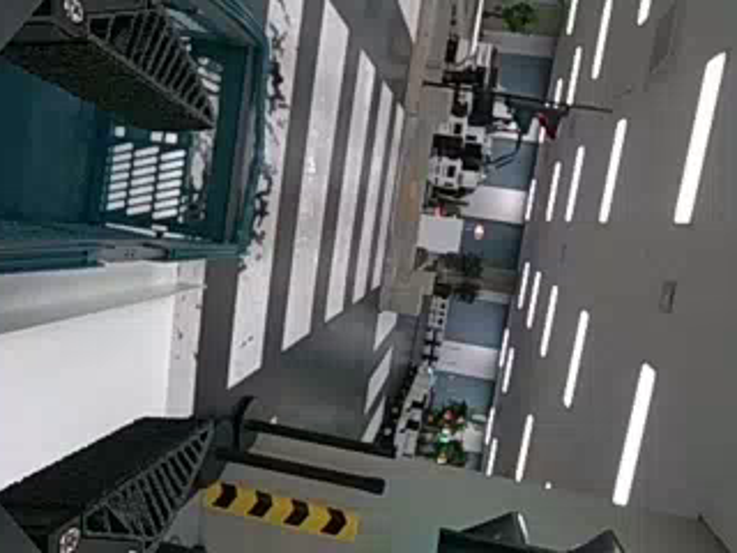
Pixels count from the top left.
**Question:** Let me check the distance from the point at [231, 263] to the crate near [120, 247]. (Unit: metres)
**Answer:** approx. 2.20m

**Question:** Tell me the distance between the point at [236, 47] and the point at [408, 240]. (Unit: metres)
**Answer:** approx. 6.91m

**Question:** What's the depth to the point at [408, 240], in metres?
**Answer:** approx. 7.32m

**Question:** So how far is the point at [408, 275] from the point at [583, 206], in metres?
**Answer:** approx. 2.86m

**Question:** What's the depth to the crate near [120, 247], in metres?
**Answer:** approx. 0.32m

